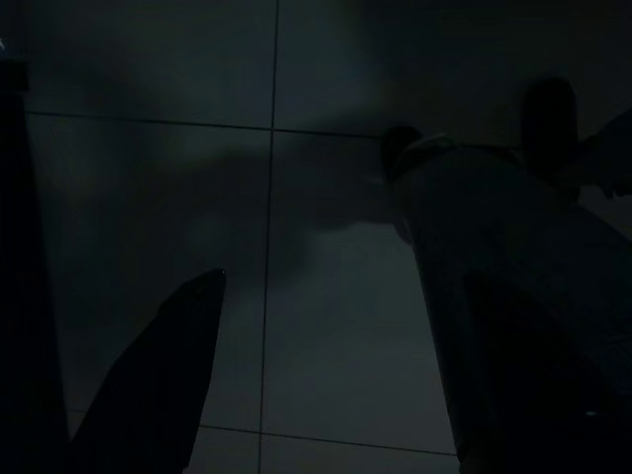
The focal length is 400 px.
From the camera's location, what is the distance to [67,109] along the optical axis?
52.3 centimetres

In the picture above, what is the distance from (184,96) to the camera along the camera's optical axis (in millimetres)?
519

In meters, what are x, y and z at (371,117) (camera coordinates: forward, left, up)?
(0.517, -0.073, 0.158)

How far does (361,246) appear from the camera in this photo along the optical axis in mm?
570

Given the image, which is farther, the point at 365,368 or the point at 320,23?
the point at 365,368

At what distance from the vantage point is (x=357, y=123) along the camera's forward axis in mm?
521

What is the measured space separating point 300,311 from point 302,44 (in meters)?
0.373

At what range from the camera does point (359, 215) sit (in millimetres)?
557

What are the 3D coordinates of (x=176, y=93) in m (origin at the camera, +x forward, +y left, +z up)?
(0.518, 0.184, 0.190)

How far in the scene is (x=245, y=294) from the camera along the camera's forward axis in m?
0.602

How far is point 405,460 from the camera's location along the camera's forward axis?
68.6 centimetres

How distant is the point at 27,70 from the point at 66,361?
443 millimetres

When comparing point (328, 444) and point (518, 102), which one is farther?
point (328, 444)

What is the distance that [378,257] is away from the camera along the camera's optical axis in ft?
1.883

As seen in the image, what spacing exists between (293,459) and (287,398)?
0.137 meters

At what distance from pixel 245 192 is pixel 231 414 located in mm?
391

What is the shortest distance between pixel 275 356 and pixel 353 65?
446 millimetres

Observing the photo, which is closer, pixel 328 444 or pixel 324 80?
pixel 324 80

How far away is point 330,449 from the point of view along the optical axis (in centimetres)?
69.2

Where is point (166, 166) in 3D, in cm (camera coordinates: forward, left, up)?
(54.9, 20.8, 9.9)

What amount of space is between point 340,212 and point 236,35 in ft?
0.870
